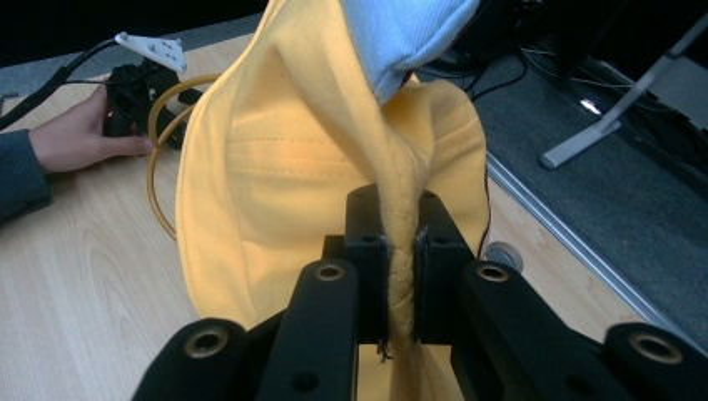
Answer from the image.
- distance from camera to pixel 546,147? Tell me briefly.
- Pixel 546,147 has a depth from the camera of 1.464 m.
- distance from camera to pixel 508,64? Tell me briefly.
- Pixel 508,64 has a depth from the camera of 1.756 m.
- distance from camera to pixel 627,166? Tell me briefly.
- Pixel 627,166 has a depth from the camera of 1.462 m.
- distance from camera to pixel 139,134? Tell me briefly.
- Pixel 139,134 has a depth from the camera of 0.434 m.
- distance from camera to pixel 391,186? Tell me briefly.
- Pixel 391,186 has a depth from the camera of 0.088 m.
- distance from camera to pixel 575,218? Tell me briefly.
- Pixel 575,218 has a depth from the camera of 1.282 m.
